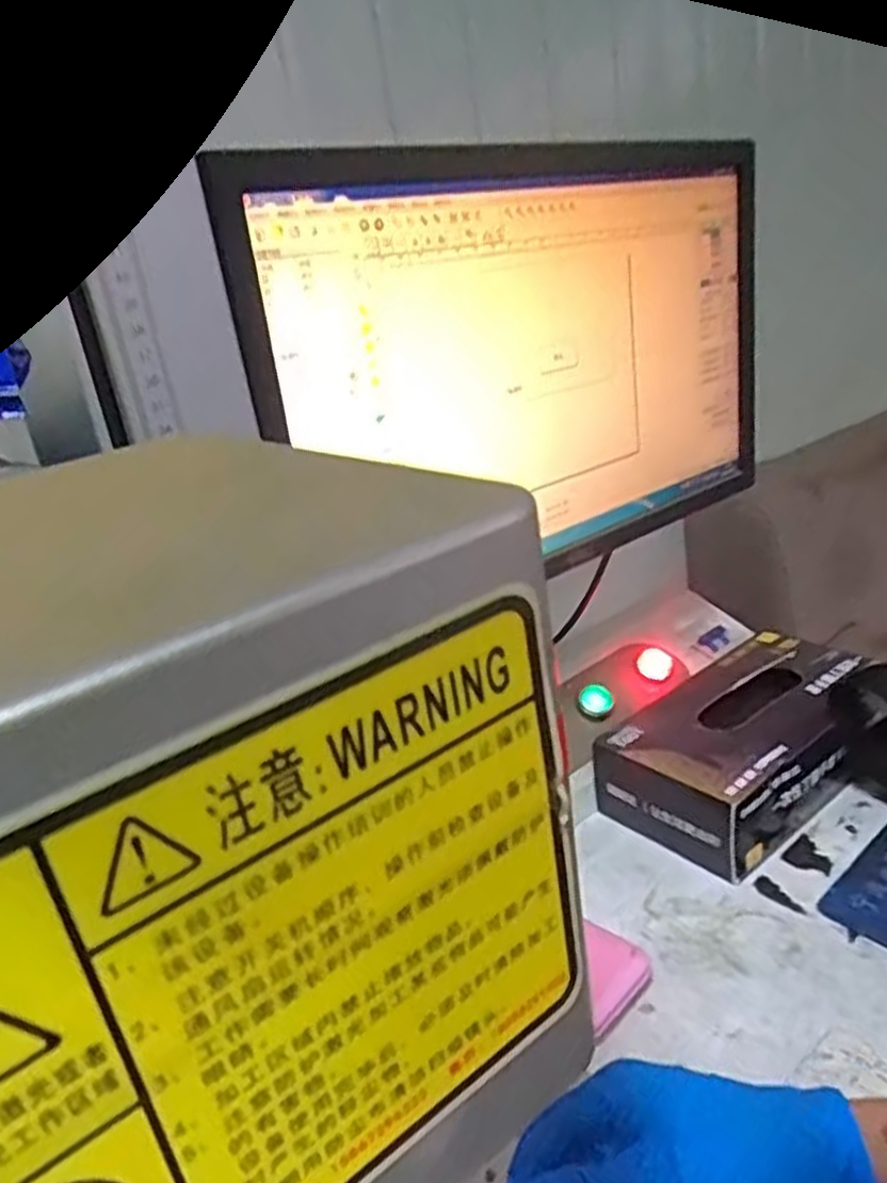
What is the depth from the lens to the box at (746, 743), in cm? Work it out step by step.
Edges: (645, 838), (847, 652)
True size parallel to the image plane: about 21.1 cm
Size in the image = sqrt((847 - 645)^2 + (838 - 652)^2) = 275 px
Focal length: about 820 px
Distance from the camera = focal length * true size / size in the image = 820 * 21.1 / 275 = 62.9 cm
